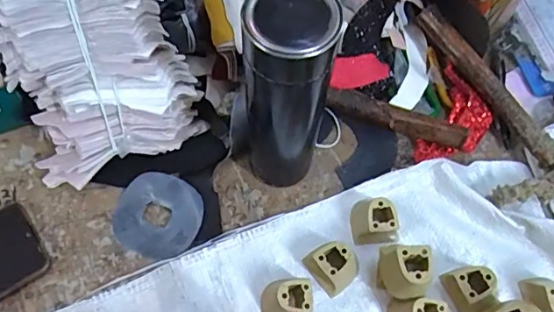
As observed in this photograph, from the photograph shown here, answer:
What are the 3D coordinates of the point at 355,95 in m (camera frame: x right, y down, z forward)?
(0.081, -0.062, 0.509)

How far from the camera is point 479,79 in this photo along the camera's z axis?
514 mm

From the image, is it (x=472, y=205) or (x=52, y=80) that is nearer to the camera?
(x=52, y=80)

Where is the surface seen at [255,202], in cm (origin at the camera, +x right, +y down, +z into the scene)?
(-2.1, 4.6, 48.8)

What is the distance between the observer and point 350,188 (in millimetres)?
493

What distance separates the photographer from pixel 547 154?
48.7cm

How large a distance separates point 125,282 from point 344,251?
0.196 m

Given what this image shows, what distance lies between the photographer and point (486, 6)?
0.507m

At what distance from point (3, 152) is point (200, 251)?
0.763 feet

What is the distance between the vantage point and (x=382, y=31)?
529 mm

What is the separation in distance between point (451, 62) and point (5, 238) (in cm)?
48.1

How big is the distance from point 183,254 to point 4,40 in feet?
0.766

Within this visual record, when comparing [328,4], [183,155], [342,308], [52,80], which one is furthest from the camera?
[183,155]

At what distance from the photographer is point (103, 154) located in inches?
18.31

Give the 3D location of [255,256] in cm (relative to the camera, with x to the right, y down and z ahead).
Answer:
(-2.0, 9.4, 45.9)

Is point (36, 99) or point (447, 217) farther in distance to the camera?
point (447, 217)

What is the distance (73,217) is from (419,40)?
0.423 meters

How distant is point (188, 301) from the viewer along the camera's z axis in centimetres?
43.3

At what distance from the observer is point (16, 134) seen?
50.6 centimetres

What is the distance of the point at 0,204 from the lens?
1.548 ft

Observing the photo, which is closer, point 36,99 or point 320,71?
point 320,71

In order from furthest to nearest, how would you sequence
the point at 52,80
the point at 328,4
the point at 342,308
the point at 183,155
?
the point at 183,155 → the point at 342,308 → the point at 52,80 → the point at 328,4

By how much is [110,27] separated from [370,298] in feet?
1.071
